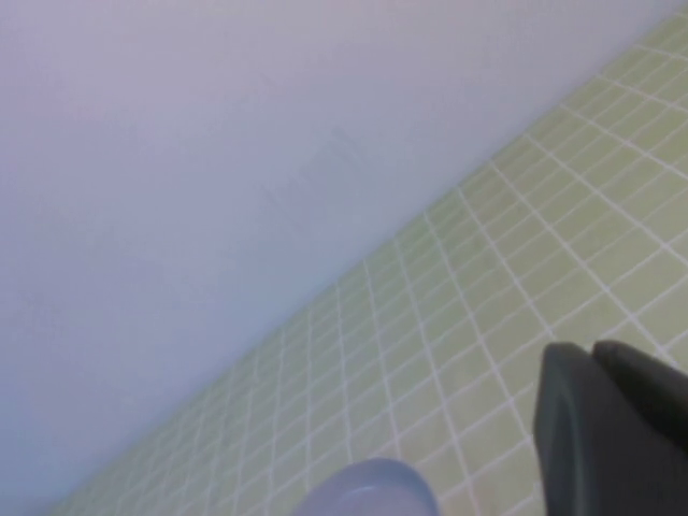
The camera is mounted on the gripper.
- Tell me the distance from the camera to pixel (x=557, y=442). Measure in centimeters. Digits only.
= 10.6
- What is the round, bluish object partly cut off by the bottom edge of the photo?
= A plate
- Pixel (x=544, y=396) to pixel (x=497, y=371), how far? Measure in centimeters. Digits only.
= 39.3
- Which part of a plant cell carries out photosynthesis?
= The chloroplast
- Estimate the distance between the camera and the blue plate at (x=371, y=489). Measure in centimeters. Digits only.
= 50.0
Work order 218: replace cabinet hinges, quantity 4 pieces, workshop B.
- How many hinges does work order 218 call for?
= It calls for 4 pieces.
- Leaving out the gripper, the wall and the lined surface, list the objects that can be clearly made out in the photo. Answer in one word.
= Plate
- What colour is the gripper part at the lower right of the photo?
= The gripper part is dark grey, almost black.
